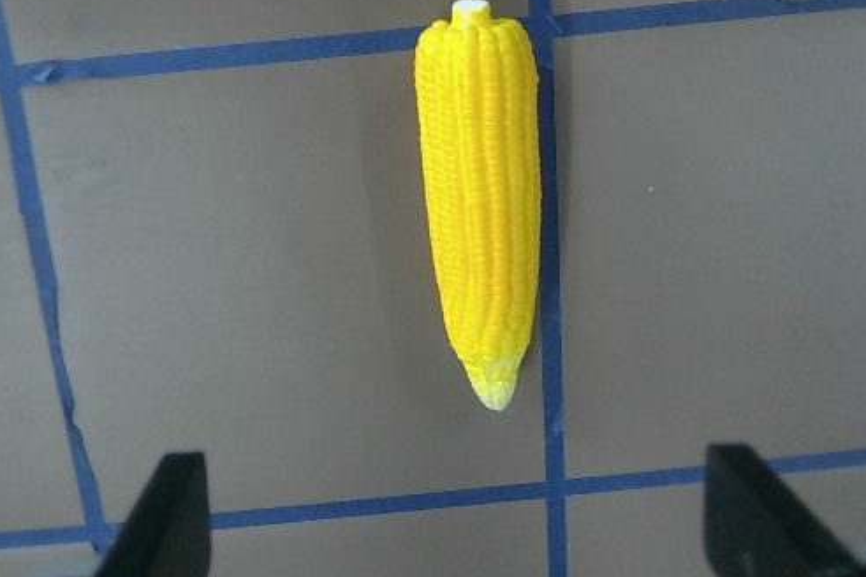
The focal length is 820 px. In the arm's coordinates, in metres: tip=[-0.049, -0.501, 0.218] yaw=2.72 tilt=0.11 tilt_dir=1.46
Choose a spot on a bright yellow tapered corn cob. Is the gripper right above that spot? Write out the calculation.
Bright yellow tapered corn cob: at (476, 64)
Going straight down, the gripper lands at: (404, 199)
Offset right in the picture ≈ 0.026 m
Offset up in the picture ≈ 0.066 m
Picture right, in the arm's axes = (cos(yaw), sin(yaw)) = (cos(2.72), sin(2.72)) = (-0.912, 0.409)
Picture up, in the arm's axes = (-sin(yaw), cos(yaw)) = (-0.409, -0.912)
Move = offset right × picture right + offset up × picture up = 0.026 × (-0.912, 0.409) + 0.066 × (-0.409, -0.912) = (-0.051, -0.050) m
Target = tip + move = (-0.049, -0.501) + (-0.051, -0.050) = (-0.100, -0.551) m
Length of the move = √((-0.051)² + (-0.050)²) = 0.071 m
Lined up (within 0.02 m)? 0.071 ≥ 0.02, so no
